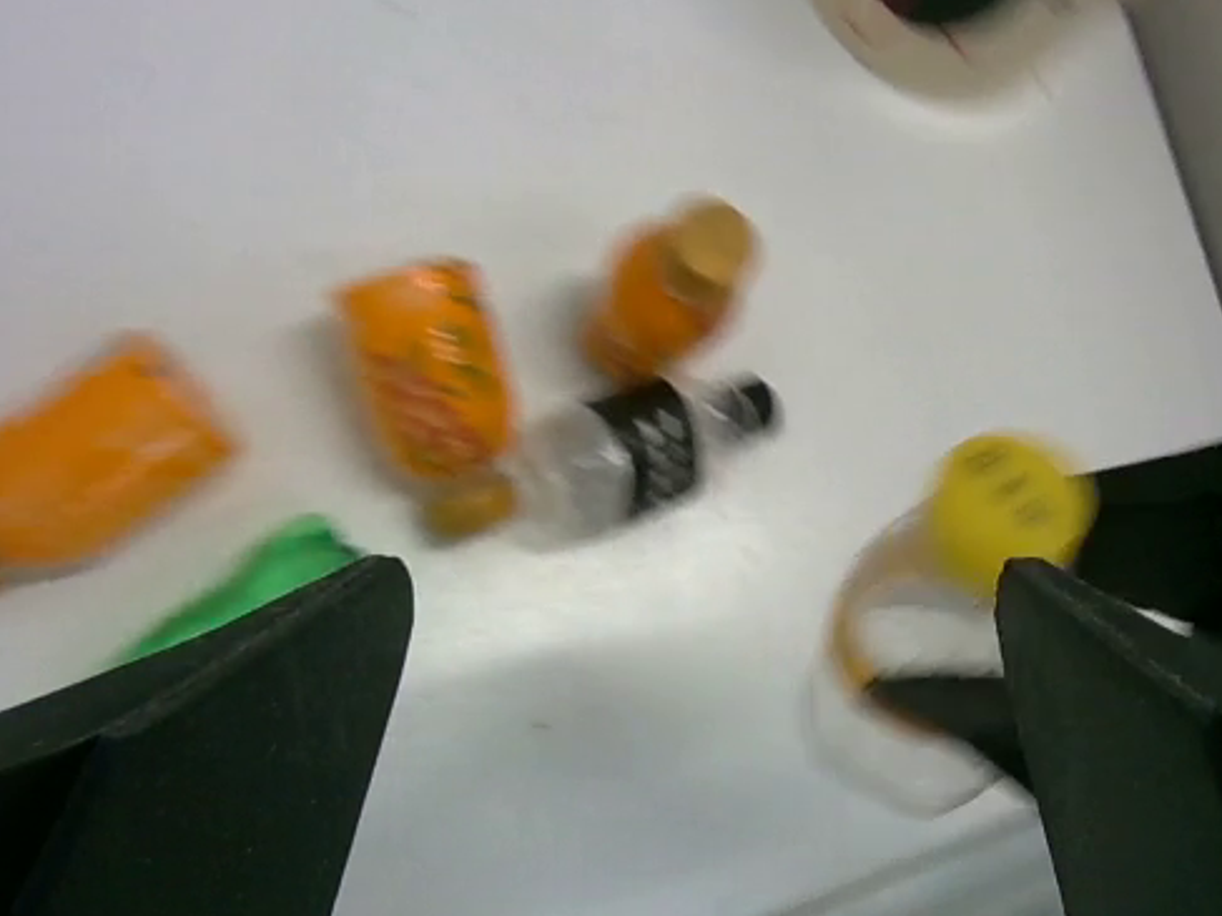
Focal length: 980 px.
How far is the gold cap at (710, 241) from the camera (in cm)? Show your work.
Real size ≈ 3.5 cm
Edges: (675, 224), (749, 261)
Apparent size = √((749 - 675)² + (261 - 224)²) = 83 px
Depth = focal length · real size / apparent size = 980 · 3.5 / 83 = 41.3 cm
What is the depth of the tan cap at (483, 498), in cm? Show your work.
Real size ≈ 4.0 cm
Edges: (430, 526), (513, 484)
Apparent size = √((513 - 430)² + (526 - 484)²) = 93 px
Depth = focal length · real size / apparent size = 980 · 4.0 / 93 = 42.2 cm
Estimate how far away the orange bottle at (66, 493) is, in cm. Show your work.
Real size ≈ 5.6 cm
Edges: (14, 417), (105, 549)
Apparent size = √((105 - 14)² + (549 - 417)²) = 160 px
Depth = focal length · real size / apparent size = 980 · 5.6 / 160 = 34.3 cm
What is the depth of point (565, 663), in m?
0.46
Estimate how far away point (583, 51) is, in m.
0.54
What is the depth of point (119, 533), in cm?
36.6
